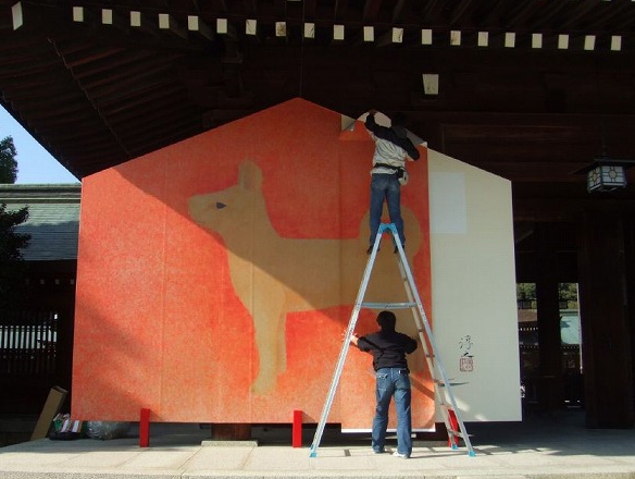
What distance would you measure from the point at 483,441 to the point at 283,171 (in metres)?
3.42

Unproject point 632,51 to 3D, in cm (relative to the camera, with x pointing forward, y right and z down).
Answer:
(607, 296, -176)

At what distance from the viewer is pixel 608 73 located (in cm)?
680

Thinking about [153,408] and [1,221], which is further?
[1,221]

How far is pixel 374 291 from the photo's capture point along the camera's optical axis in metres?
6.02

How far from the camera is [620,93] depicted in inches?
274

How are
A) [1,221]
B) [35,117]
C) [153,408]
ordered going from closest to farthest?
[153,408] < [35,117] < [1,221]

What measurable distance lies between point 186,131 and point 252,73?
2.71m

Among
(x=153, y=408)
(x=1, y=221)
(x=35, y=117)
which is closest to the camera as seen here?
(x=153, y=408)

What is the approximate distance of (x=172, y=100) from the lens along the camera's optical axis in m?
7.64

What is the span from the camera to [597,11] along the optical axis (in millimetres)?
5384

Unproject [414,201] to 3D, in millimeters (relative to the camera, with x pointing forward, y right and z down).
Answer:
(6158, 934, -360)

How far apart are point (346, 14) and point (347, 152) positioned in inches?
50.9

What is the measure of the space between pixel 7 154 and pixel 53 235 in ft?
27.9

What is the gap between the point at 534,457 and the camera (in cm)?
545

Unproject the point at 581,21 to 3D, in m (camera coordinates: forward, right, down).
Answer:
(5.56, 2.27, -1.88)

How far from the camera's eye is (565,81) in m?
6.87

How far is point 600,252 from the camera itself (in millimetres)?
8463

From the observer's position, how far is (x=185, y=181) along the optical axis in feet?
19.9

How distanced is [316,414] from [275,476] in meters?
1.32

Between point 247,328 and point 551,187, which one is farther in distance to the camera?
point 551,187

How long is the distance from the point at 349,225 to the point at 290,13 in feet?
6.47
